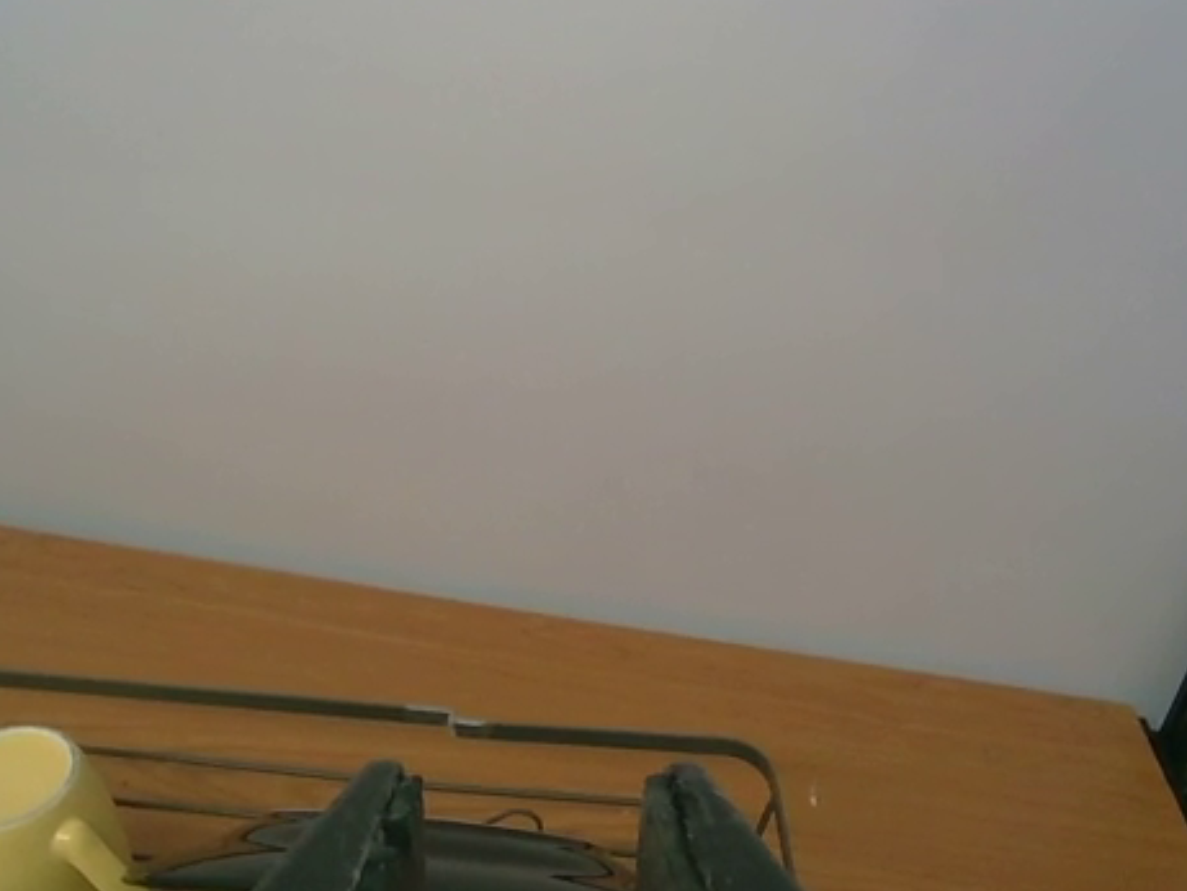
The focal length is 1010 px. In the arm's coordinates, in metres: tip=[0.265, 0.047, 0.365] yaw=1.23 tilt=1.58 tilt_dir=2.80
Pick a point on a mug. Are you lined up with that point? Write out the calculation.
Mug: at (21, 833)
Going straight down, the gripper lands: below the image
Gap right in the image ~ -0.179 m
Gap up in the image ~ 0.200 m
Image right, in the arm's axes = (cos(yaw), sin(yaw)) = (cos(1.23), sin(1.23)) = (0.334, 0.942)
Image up, in the arm's axes = (-sin(yaw), cos(yaw)) = (-0.942, 0.334)
Move = gap right * image right + gap up * image up = -0.179 * (0.334, 0.942) + 0.200 * (-0.942, 0.334) = (-0.248, -0.102) m
New position = tip + move = (0.265, 0.047) + (-0.248, -0.102) = (0.017, -0.055) m
Distance to move = sqrt((-0.248)**2 + (-0.102)**2) = 0.268 m
Lined up (within 0.02 m)? 0.268 >= 0.02, so no
